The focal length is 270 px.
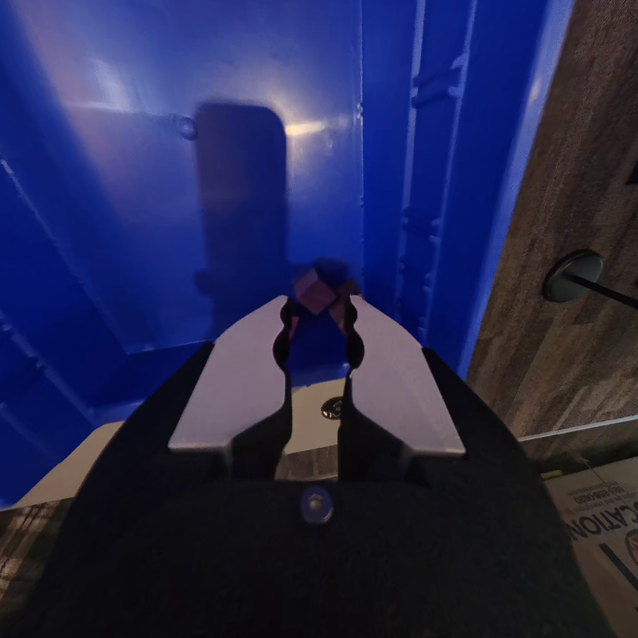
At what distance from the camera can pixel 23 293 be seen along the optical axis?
0.13m

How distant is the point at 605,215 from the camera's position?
3.442 feet

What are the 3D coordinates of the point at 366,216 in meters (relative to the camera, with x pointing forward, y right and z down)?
(0.170, 0.030, -0.065)

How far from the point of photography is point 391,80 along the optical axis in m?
0.11

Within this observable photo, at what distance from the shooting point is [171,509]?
48 mm

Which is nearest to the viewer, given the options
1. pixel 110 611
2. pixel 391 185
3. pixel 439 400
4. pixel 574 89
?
pixel 110 611

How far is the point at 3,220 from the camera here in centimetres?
12.9

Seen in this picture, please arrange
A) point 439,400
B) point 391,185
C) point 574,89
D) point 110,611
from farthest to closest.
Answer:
1. point 574,89
2. point 391,185
3. point 439,400
4. point 110,611

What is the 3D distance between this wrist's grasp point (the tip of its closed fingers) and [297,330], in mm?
68

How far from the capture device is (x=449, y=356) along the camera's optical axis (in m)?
0.12

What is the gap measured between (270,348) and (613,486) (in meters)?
2.85

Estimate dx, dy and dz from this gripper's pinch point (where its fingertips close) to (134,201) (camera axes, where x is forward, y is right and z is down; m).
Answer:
(0.006, -0.103, -0.056)

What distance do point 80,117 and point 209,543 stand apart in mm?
184

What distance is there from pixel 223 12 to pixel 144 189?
89mm

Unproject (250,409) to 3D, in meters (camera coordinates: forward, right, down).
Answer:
(0.071, -0.018, 0.024)

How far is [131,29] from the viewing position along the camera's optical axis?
0.379ft

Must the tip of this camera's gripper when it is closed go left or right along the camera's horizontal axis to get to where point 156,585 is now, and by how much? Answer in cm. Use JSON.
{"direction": "left", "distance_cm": 2.4}

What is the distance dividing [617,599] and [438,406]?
2451 mm

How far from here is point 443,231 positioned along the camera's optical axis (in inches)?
4.18

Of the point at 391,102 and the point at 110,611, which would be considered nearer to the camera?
the point at 110,611

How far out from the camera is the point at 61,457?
0.473 ft

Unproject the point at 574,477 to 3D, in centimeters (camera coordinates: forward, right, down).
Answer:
(189.2, 180.7, 111.7)

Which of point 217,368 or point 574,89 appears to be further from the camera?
point 574,89

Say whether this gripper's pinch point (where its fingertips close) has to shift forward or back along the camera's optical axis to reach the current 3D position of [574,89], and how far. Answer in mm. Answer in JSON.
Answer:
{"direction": "forward", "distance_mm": 662}

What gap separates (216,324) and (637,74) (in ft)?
4.65

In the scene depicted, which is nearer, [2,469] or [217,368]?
[217,368]

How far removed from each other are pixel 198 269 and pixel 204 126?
0.08m
